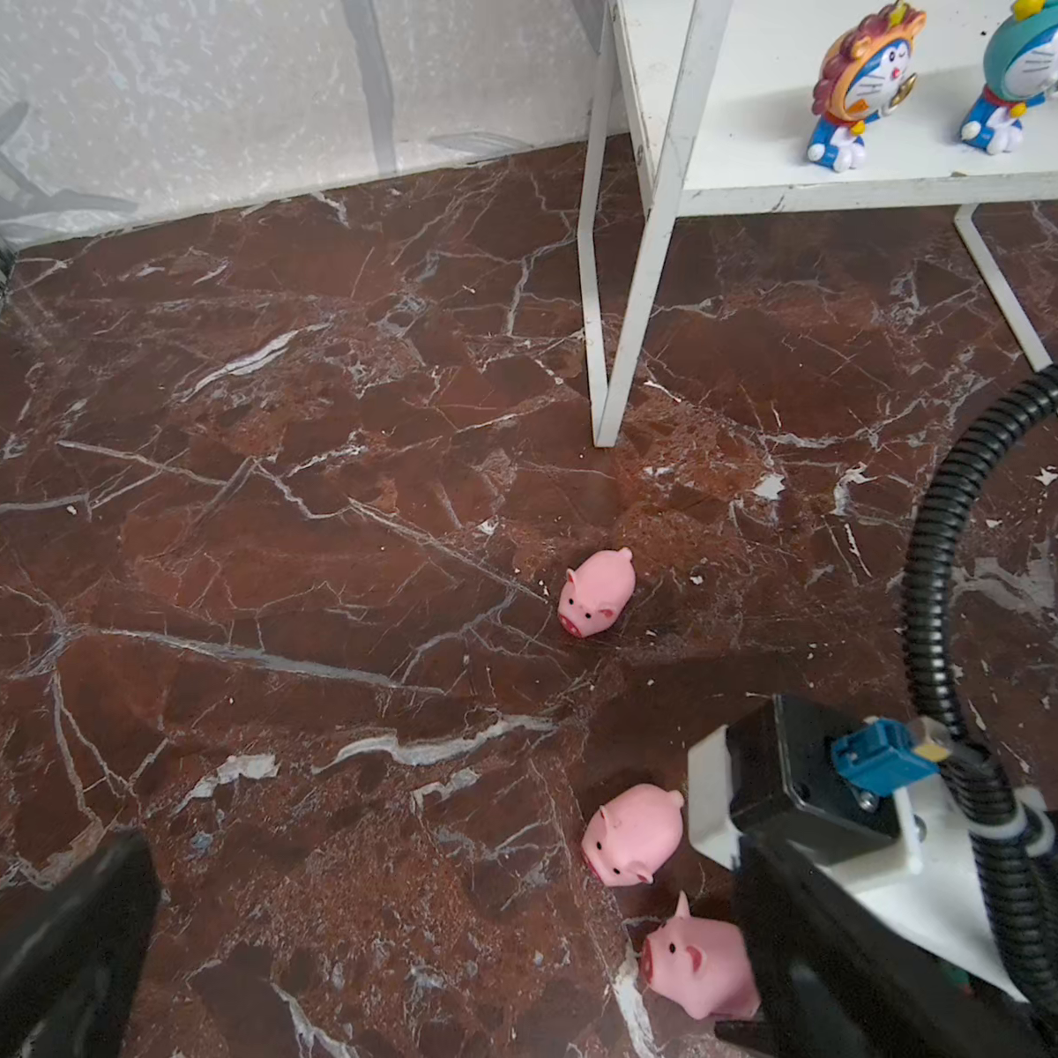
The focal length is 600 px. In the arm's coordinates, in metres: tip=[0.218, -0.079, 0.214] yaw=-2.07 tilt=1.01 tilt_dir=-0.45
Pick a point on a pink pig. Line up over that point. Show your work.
Pink pig: pixel (597, 592)
Where the gripper would land: (474, 894)
Gap right in the picture ~ 0.070 m
Gap up in the picture ~ 0.128 m
Picture right, in the arm's axes = (cos(yaw), sin(yaw)) = (cos(-2.07), sin(-2.07)) = (-0.479, -0.878)
Picture up, in the arm's axes = (-sin(yaw), cos(yaw)) = (0.878, -0.479)
Move = gap right * picture right + gap up * picture up = 0.070 * (-0.479, -0.878) + 0.128 * (0.878, -0.479) = (0.079, -0.123) m
Goal = tip + move = (0.218, -0.079) + (0.079, -0.123) = (0.297, -0.202) m
Distance to move = sqrt(0.079**2 + (-0.123)**2) = 0.146 m
Lined up to begin with (within 0.02 m)? 0.146 >= 0.02, so no
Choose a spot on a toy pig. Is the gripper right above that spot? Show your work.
Toy pig: pixel (632, 839)
Where the gripper would land: (474, 894)
Gap right in the picture ~ 0.071 m
Gap up in the picture ~ 0.018 m
Picture right, in the arm's axes = (cos(yaw), sin(yaw)) = (cos(-2.07), sin(-2.07)) = (-0.479, -0.878)
Picture up, in the arm's axes = (-sin(yaw), cos(yaw)) = (0.878, -0.479)
Move = gap right * picture right + gap up * picture up = 0.071 * (-0.479, -0.878) + 0.018 * (0.878, -0.479) = (-0.018, -0.071) m
Goal = tip + move = (0.218, -0.079) + (-0.018, -0.071) = (0.200, -0.150) m
Distance to move = sqrt((-0.018)**2 + (-0.071)**2) = 0.073 m
Lined up (within 0.02 m)? 0.073 >= 0.02, so no
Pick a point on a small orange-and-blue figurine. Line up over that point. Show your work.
Small orange-and-blue figurine: pixel (867, 78)
Where the gripper would land: (474, 894)
Gap right in the picture ~ 0.154 m
Gap up in the picture ~ 0.232 m
Picture right, in the arm's axes = (cos(yaw), sin(yaw)) = (cos(-2.07), sin(-2.07)) = (-0.479, -0.878)
Picture up, in the arm's axes = (-sin(yaw), cos(yaw)) = (0.878, -0.479)
Move = gap right * picture right + gap up * picture up = 0.154 * (-0.479, -0.878) + 0.232 * (0.878, -0.479) = (0.130, -0.246) m
Goal = tip + move = (0.218, -0.079) + (0.130, -0.246) = (0.348, -0.325) m
Distance to move = sqrt(0.130**2 + (-0.246)**2) = 0.278 m
Lined up to begin with (within 0.02 m)? 0.278 >= 0.02, so no
